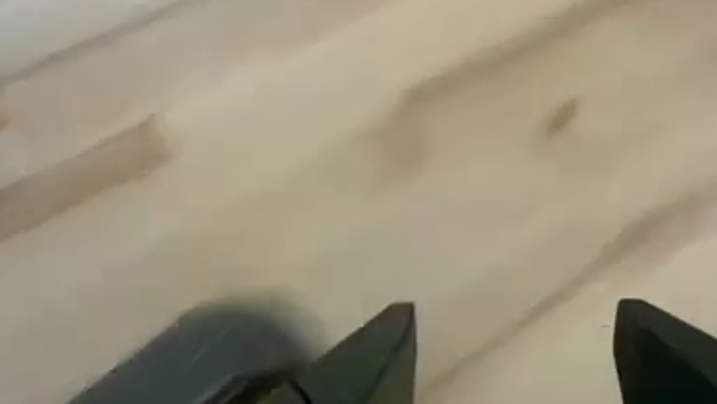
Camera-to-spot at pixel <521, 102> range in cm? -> 29.6
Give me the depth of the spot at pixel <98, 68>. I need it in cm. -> 30.7
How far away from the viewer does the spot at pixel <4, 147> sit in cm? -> 29.6
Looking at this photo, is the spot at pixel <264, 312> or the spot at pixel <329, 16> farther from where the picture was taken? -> spot at pixel <329, 16>
